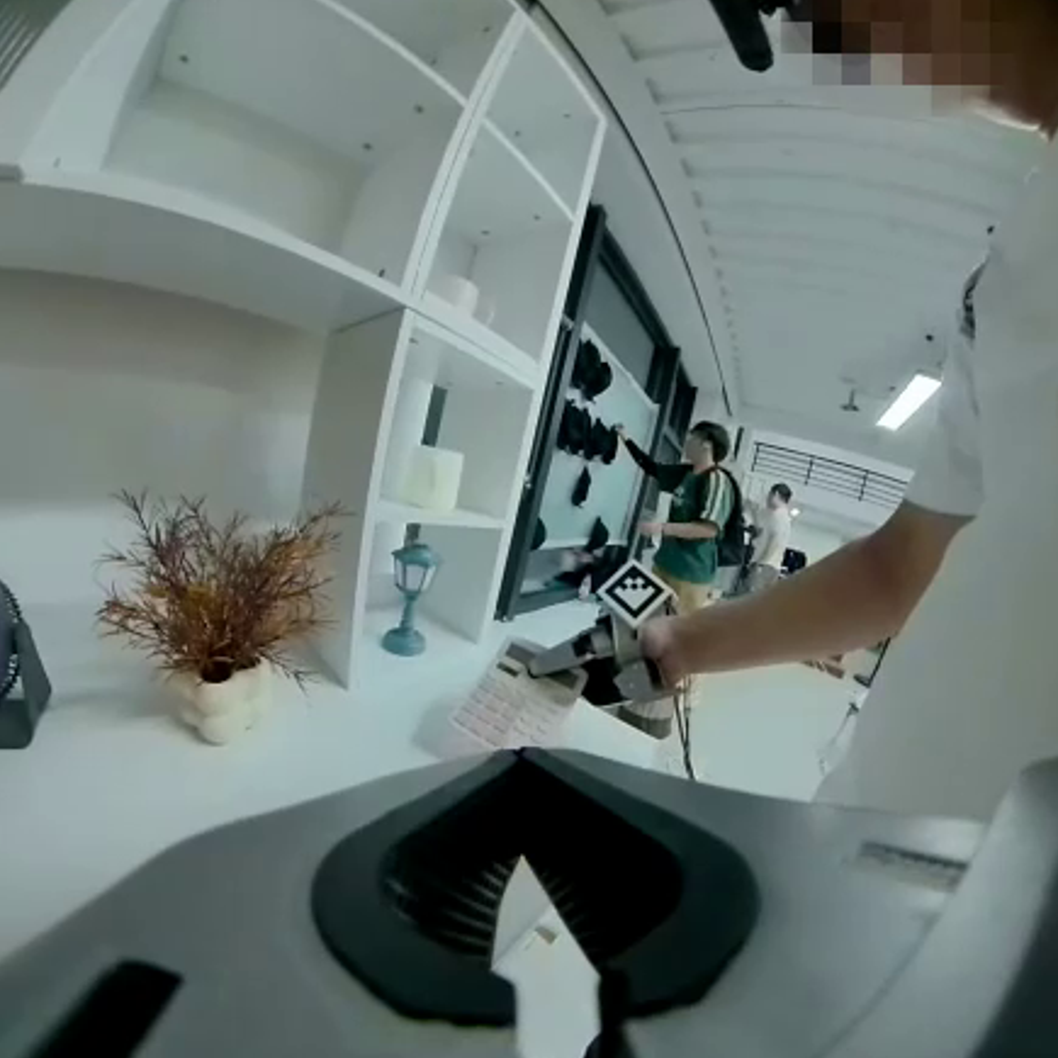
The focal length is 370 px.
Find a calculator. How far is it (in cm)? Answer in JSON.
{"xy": [514, 708], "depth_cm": 41.7}
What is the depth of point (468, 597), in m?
0.703
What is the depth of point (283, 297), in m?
0.364
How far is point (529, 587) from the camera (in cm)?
223.7
